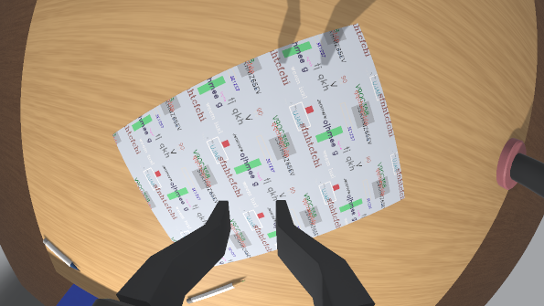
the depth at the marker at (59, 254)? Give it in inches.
10.5 in

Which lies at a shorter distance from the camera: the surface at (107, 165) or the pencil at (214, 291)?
the surface at (107, 165)

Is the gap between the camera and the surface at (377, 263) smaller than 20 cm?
no

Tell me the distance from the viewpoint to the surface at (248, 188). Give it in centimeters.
23.2 cm

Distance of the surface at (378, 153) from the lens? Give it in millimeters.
223 mm

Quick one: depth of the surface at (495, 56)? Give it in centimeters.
18.4 cm

